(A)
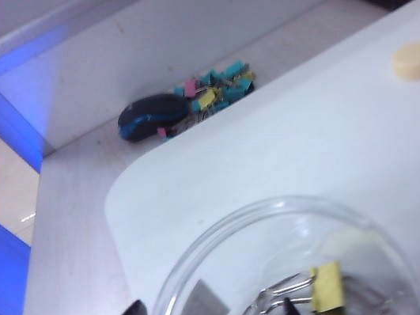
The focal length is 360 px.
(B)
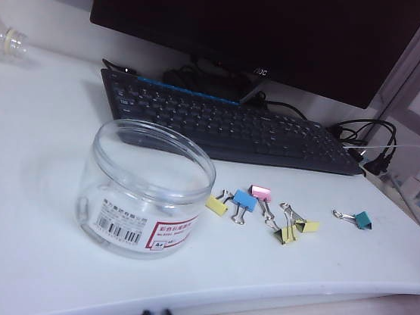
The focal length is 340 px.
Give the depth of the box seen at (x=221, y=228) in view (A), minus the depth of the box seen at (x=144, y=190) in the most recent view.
-6.0 cm.
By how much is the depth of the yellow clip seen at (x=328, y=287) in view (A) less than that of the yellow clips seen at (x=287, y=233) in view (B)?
18.2 cm.
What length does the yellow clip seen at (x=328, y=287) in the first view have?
Approx. 2.5 cm.
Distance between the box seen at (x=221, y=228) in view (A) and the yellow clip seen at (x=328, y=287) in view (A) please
Approx. 6.4 cm.
